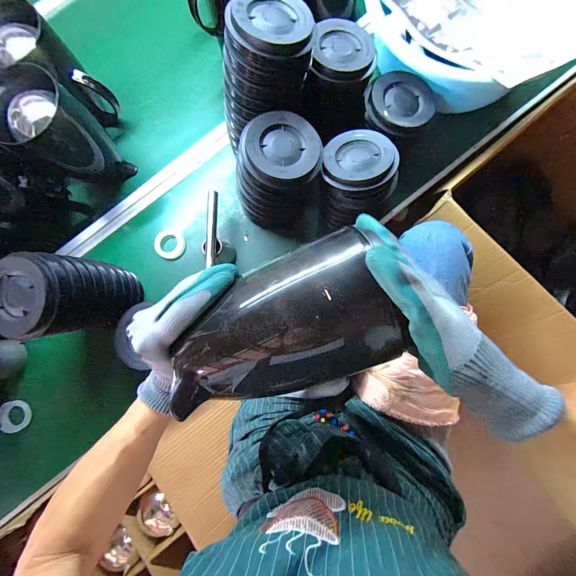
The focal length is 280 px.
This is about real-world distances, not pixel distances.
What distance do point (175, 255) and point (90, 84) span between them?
345 millimetres

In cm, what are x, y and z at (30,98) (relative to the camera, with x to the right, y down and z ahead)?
(-41.4, -30.4, 45.0)

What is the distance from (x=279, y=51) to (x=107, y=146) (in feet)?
1.249

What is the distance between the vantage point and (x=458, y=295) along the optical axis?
1.316 feet

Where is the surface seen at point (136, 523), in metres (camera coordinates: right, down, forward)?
(-0.311, 0.484, 0.575)

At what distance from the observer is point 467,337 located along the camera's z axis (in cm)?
18.8

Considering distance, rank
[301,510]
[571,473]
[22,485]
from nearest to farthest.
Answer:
1. [571,473]
2. [301,510]
3. [22,485]

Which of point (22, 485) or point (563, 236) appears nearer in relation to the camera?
point (22, 485)

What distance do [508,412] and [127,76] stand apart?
823 millimetres

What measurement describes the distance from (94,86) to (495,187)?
0.957 m

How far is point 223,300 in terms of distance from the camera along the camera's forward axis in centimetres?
24.0

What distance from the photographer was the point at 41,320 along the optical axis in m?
0.383

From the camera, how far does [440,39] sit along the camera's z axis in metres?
0.500

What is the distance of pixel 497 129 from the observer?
0.547 m

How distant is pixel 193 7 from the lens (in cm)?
46.9

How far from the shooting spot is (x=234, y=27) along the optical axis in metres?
0.366

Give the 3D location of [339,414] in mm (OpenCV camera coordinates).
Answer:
(86, 211, 467)

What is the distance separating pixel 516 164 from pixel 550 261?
28.2 centimetres

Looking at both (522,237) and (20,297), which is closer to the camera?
(20,297)

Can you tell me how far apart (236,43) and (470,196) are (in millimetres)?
716

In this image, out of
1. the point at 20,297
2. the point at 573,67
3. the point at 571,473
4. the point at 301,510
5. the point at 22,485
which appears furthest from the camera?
the point at 22,485

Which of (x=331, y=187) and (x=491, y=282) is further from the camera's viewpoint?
(x=491, y=282)

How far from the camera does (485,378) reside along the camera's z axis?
0.184 metres
